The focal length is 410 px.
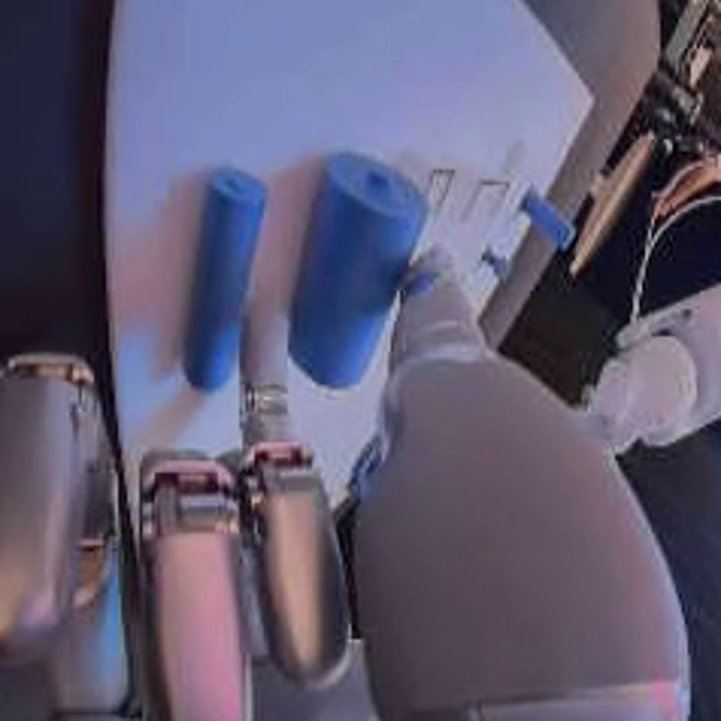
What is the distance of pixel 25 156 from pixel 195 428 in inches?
4.00

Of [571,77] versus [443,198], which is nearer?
[443,198]

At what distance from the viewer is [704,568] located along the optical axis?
138.2 cm

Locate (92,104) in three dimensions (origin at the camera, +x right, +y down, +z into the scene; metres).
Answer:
(-0.054, -0.043, 0.067)

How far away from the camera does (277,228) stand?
0.413 ft

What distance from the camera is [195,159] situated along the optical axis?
9.1 cm

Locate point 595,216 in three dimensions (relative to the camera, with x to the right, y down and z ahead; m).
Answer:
(0.947, -0.483, 1.475)

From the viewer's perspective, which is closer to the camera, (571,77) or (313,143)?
(313,143)

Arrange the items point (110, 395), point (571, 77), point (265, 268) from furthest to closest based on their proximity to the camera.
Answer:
point (571, 77)
point (265, 268)
point (110, 395)

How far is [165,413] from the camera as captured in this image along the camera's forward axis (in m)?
0.129

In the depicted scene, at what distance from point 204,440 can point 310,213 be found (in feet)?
0.274

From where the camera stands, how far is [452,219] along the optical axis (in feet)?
0.605

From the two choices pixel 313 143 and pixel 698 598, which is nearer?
pixel 313 143

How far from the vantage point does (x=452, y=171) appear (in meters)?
0.162

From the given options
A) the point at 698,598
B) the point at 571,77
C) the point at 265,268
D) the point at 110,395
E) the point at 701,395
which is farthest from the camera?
the point at 698,598

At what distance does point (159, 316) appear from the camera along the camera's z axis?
4.21 inches

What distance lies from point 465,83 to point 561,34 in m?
0.103

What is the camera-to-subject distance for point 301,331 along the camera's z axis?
144 millimetres

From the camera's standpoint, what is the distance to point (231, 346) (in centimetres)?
11.0

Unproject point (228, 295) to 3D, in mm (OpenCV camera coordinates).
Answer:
(-33, -14, 99)

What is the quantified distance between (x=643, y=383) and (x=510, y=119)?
282mm

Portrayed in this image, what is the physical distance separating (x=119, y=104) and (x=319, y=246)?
0.070 metres

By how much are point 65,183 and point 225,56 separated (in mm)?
42
